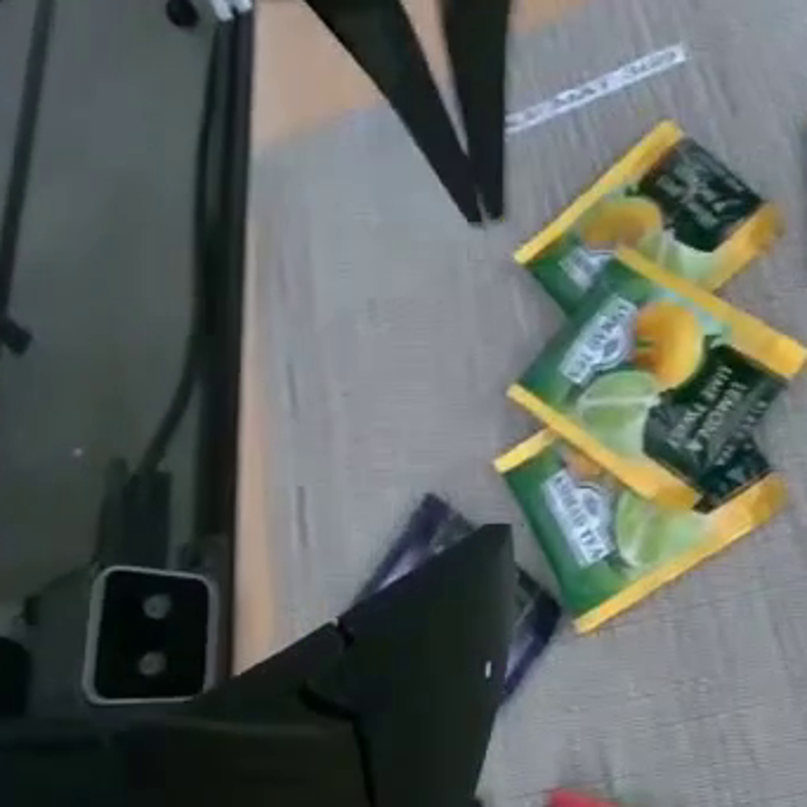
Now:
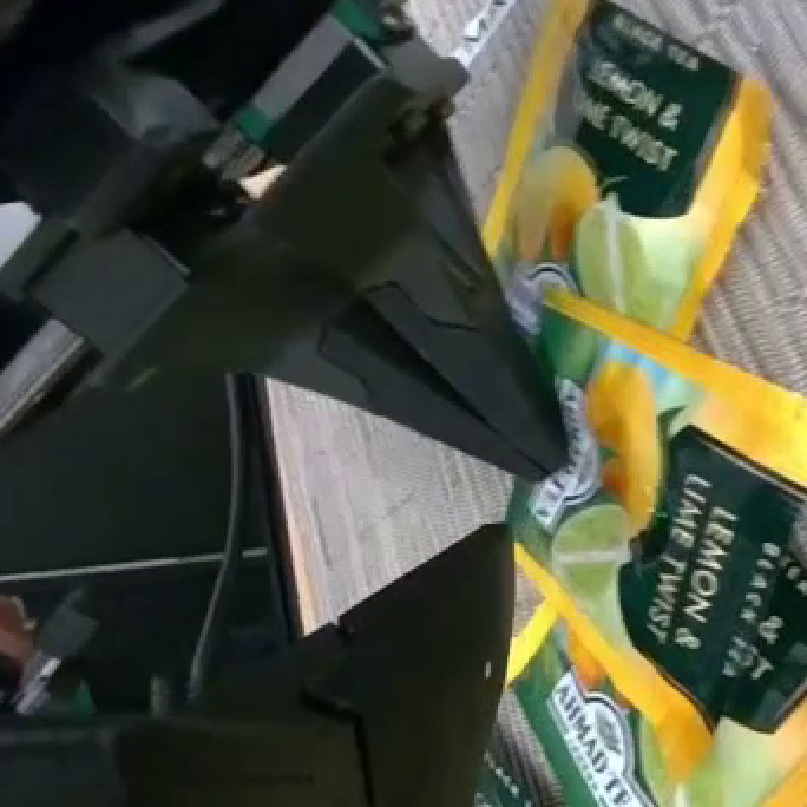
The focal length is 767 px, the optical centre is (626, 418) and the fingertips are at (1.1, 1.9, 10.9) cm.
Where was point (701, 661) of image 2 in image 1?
[700, 459]
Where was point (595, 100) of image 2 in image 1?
[675, 183]
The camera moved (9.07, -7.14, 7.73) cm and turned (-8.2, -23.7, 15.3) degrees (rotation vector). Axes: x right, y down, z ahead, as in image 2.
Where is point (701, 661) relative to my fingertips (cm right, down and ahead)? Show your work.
In image 1: (700, 459)
Lens distortion: small
Corrected for the turn = (700, 459) rotated by (8.2, 23.7, -15.3) degrees = (1046, 276)
Disparity in y = 276 − 661 = -385 px
Pixels from centre = 276 − 418 = -142 px
Depth = (focal length × move down − pixels from centre × move ahead) ÷ disparity = (767 × (-7.14) − (-142) × 7.73) ÷ (-385) = (-5476.38 − (-1097.66)) ÷ (-385) = -4378.72 ÷ (-385) = 11.4 cm
Right of the camera = (x − centre x) × depth ÷ focal length = (701 − 626) × 11.4 ÷ 767 = 1.1 cm
Down from the camera = (y − centre y) × depth ÷ focal length = (661 − 418) × 11.4 ÷ 767 = 3.6 cm
Offset = (right, down, depth) − fingertips = (1.1, 3.6, 11.4) − (1.1, 1.9, 10.9) = (0.0, 1.7, 0.5) cm
Would the fingertips close on that exact spot? no
